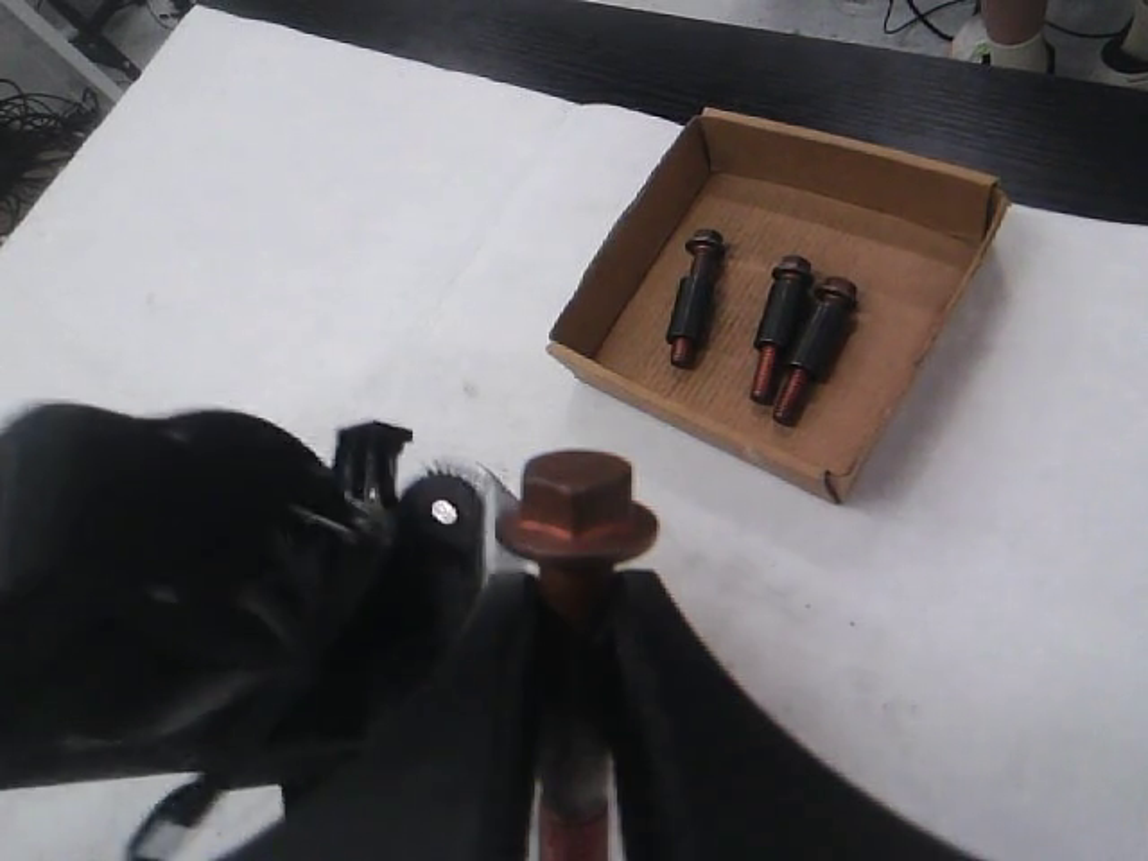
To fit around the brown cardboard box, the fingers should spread 16.0cm.
